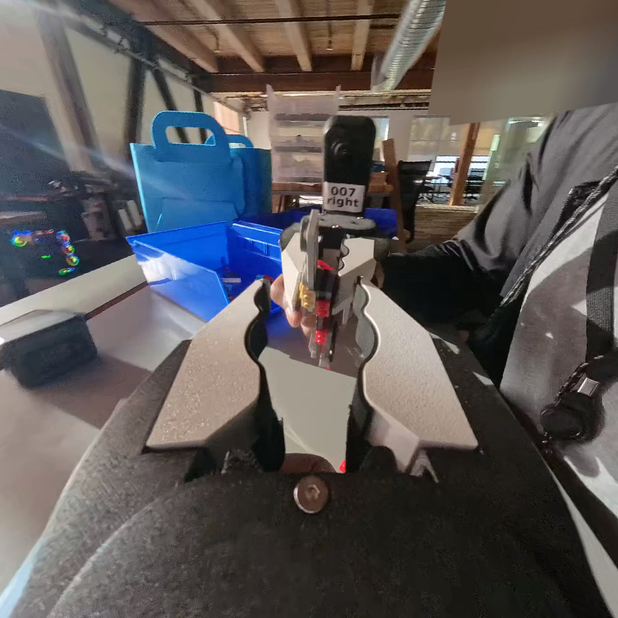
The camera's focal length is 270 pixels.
The front-to-back separation from pixel (346, 246) back to pixel (443, 271) is 0.216 meters.
From the look of it, pixel (589, 215) is 0.247 meters from the camera.
Looking through the camera, pixel (189, 14) is about 4.736 meters away.
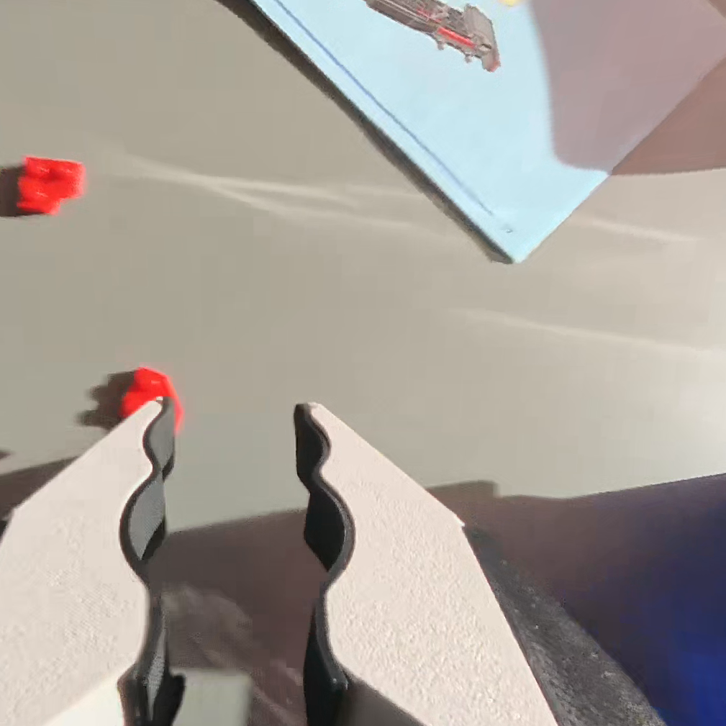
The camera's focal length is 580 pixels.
The front-to-back separation from pixel (519, 610) back to pixel (129, 244) is 0.092 meters.
From the look of it, pixel (142, 706) is 0.062 meters from the camera.
Looking through the camera, pixel (66, 101) is about 0.182 meters away.
